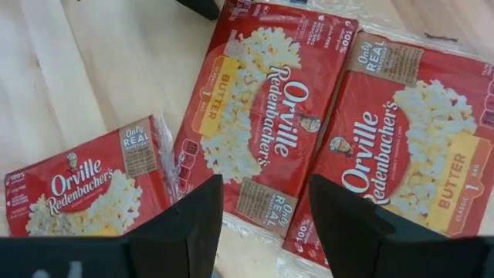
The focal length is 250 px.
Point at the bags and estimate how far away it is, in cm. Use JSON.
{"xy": [255, 116], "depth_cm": 18.6}
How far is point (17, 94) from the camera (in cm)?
24.9
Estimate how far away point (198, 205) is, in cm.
7.6
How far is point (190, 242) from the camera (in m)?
0.06
